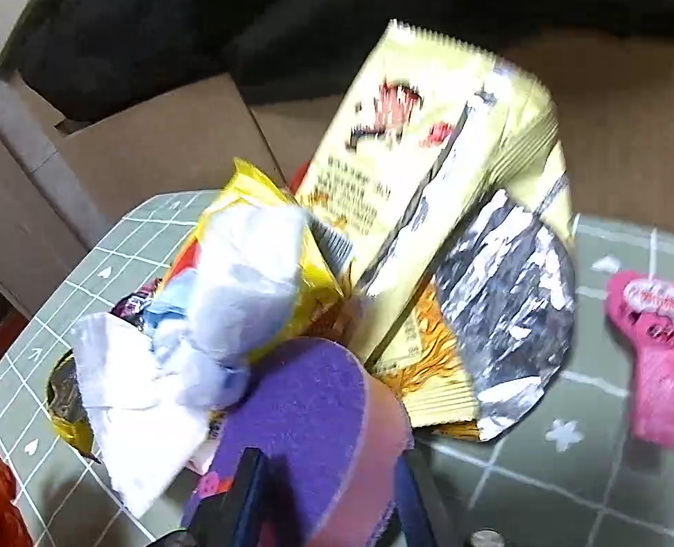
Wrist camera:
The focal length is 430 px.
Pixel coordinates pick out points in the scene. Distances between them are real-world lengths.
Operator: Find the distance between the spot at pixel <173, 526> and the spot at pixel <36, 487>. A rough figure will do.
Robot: 13 cm
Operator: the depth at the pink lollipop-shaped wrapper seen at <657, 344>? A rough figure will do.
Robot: 13 cm
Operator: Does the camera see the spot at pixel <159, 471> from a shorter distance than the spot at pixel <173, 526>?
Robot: yes
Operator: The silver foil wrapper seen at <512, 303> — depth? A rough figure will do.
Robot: 14 cm
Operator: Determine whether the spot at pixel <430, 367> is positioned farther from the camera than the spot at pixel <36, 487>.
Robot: no
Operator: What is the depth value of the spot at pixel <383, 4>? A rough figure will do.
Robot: 18 cm
